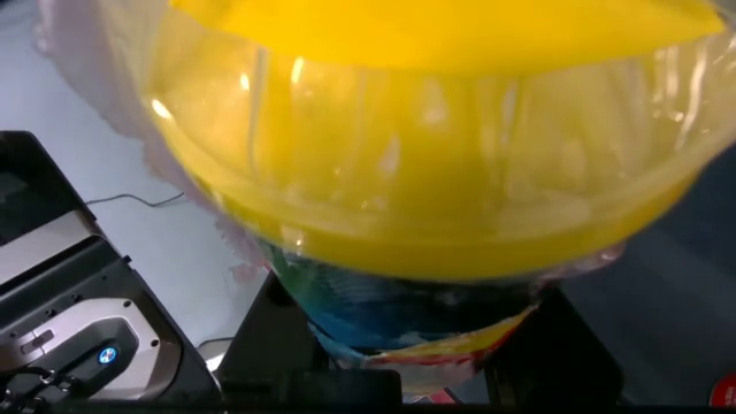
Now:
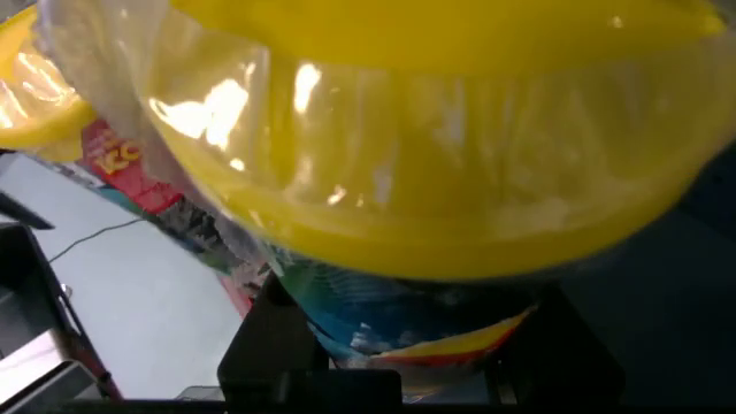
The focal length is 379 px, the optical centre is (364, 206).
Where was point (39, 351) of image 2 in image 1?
[67, 227]
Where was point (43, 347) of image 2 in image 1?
[71, 225]
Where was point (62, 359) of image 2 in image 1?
[91, 234]
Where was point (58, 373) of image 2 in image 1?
[88, 245]
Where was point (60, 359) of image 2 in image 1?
[89, 234]
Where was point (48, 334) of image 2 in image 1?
[74, 214]
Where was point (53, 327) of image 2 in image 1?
[77, 211]
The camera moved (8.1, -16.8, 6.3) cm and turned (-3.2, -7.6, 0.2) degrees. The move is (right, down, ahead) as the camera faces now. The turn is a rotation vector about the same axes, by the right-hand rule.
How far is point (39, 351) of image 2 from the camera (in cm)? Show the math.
In image 1: (67, 227)
Lens distortion: small
Corrected for the turn = (67, 227) rotated by (3.2, 7.6, -0.2) degrees = (141, 206)
Disparity in y = 206 - 351 = -145 px
Pixels from centre = 206 - 206 = 0 px
Depth = (focal length × move down - pixels from centre × move ahead) / disparity = (379 × (-16.8) - 0 × 6.3) / (-145) = (-6367.2 - 0) / (-145) = -6367.2 / (-145) = 43.9 cm
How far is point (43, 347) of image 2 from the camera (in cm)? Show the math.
In image 1: (71, 225)
Lens distortion: small
Corrected for the turn = (71, 225) rotated by (3.2, 7.6, -0.2) degrees = (145, 204)
Disparity in y = 204 - 347 = -143 px
Pixels from centre = 204 - 206 = -2 px
Depth = (focal length × move down - pixels from centre × move ahead) / disparity = (379 × (-16.8) - (-2) × 6.3) / (-143) = (-6367.2 - (-12.6)) / (-143) = -6354.6 / (-143) = 44.4 cm
